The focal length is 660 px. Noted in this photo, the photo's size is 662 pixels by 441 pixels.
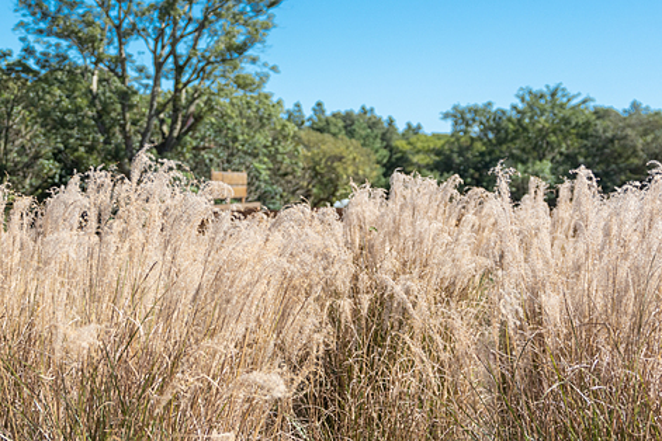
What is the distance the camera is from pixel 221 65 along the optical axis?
1621 centimetres

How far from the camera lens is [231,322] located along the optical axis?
1.67 metres

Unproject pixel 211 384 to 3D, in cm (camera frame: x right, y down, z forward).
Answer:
(-28, 38, 155)

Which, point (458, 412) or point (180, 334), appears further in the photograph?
point (458, 412)

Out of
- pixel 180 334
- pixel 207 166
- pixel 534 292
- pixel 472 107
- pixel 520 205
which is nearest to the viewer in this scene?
pixel 180 334

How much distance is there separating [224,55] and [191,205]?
48.3 ft

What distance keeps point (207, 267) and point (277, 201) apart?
661 inches

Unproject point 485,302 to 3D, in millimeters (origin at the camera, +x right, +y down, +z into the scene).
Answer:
(669, 355, 3036)

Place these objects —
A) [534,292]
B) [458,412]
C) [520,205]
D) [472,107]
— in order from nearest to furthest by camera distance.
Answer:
[534,292] → [458,412] → [520,205] → [472,107]

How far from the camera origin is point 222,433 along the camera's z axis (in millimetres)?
1491

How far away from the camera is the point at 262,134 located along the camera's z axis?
1721 cm

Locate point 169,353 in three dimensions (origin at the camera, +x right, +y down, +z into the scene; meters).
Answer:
(-0.38, 0.31, 1.55)

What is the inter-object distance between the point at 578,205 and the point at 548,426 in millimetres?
2211

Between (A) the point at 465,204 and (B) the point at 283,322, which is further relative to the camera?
(A) the point at 465,204

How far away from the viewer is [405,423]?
2585 millimetres

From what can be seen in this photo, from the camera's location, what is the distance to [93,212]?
7.62 feet

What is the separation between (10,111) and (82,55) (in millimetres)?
2210

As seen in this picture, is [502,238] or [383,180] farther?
[383,180]

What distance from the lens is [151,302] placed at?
71.2 inches

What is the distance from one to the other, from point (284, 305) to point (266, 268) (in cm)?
39

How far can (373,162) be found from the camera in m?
31.7

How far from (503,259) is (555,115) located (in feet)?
103

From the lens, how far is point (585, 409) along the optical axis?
166 centimetres
